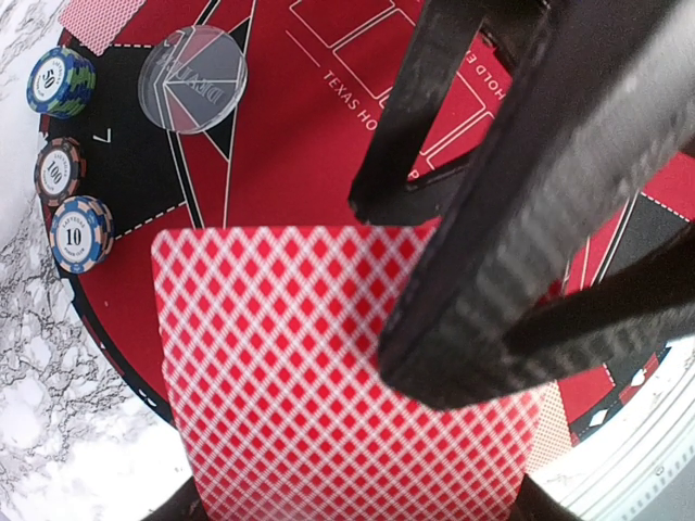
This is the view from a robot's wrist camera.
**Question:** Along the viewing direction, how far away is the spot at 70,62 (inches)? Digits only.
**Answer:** 5.4

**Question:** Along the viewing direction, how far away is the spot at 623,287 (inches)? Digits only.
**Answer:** 1.6

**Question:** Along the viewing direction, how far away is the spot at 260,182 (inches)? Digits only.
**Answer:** 6.9

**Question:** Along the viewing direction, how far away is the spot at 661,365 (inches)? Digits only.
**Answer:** 8.0

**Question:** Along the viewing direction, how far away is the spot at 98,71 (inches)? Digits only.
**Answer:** 6.3

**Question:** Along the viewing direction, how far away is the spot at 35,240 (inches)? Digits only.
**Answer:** 7.0

